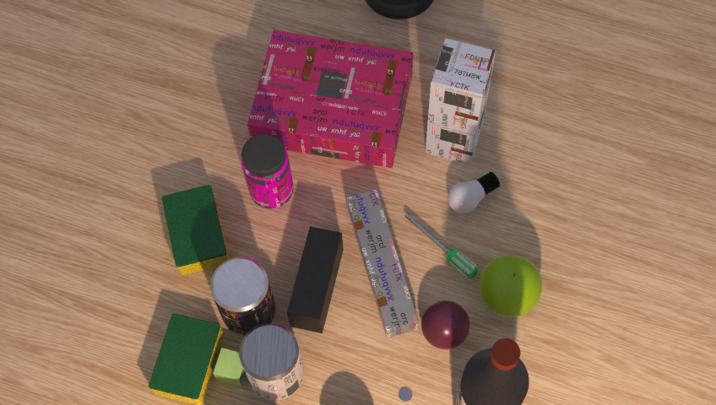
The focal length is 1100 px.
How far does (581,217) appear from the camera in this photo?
1534 millimetres

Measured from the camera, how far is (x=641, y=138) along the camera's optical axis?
1581mm

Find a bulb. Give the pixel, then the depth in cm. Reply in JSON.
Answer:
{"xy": [471, 192], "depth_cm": 150.8}

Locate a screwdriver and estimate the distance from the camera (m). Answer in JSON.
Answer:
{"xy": [452, 254], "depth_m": 1.495}

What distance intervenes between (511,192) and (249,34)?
1.531 feet

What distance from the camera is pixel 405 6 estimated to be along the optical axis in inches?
64.59

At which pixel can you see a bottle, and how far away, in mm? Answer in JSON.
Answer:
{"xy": [495, 376], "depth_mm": 1189}

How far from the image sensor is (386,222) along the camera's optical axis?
1496 millimetres

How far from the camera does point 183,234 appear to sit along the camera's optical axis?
4.901 ft

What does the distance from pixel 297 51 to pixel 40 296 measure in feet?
1.634

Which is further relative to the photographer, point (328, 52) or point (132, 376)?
point (328, 52)

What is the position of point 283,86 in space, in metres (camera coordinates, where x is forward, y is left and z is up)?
(1.559, 0.106, 0.165)

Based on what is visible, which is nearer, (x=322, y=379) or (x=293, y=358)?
(x=293, y=358)

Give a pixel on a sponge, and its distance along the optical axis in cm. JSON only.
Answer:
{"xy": [186, 359], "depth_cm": 142.5}

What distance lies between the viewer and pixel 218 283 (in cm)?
138.9

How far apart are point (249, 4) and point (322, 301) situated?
521 millimetres

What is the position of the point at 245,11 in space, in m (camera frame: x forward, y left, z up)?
(1.683, 0.173, 0.294)

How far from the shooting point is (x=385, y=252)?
4.851 ft

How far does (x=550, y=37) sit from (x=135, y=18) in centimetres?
63.3

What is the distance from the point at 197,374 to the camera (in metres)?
1.416

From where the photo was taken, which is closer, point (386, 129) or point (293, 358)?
point (293, 358)
